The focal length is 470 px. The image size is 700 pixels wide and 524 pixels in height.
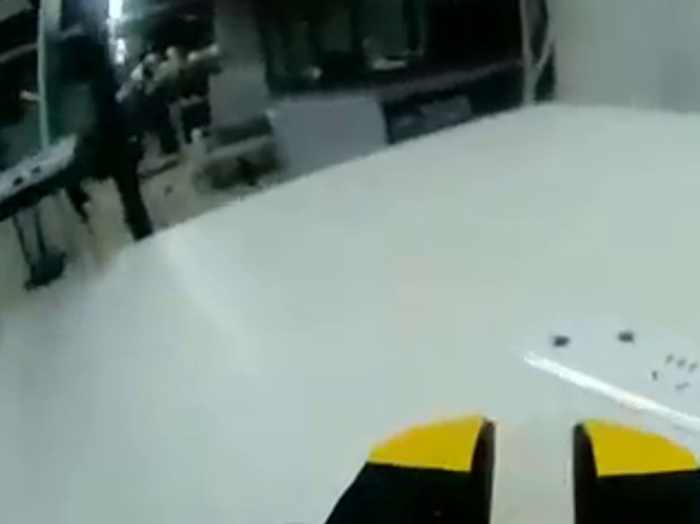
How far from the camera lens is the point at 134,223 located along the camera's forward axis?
0.652 metres

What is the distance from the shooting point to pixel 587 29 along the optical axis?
7.239 ft

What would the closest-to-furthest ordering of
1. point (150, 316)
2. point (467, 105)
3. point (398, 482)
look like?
point (398, 482)
point (150, 316)
point (467, 105)

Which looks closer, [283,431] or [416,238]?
[283,431]

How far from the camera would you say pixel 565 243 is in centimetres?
31.9

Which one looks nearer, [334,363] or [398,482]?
[398,482]

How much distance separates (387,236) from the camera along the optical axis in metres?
0.410

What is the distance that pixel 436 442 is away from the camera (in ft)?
0.321

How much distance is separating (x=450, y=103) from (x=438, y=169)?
1.806 meters

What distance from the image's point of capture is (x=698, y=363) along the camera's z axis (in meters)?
0.174

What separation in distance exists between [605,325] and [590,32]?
2.686 m

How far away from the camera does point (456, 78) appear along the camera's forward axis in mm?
2198

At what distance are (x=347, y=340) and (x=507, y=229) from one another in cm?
16.9

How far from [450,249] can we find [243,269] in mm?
184

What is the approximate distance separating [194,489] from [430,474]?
16.0 cm

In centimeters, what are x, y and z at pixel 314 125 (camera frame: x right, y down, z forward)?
(-20.9, -69.1, 238.1)

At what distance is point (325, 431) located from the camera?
217 mm

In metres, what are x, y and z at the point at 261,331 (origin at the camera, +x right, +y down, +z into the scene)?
(-0.062, 0.047, 0.313)

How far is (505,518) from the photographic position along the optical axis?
0.483 ft

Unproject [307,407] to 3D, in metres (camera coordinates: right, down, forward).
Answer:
(-0.025, 0.074, 0.235)

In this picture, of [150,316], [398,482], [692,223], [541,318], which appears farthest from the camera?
[150,316]

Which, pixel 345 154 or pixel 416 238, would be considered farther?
pixel 345 154

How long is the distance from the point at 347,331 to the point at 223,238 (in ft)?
0.870
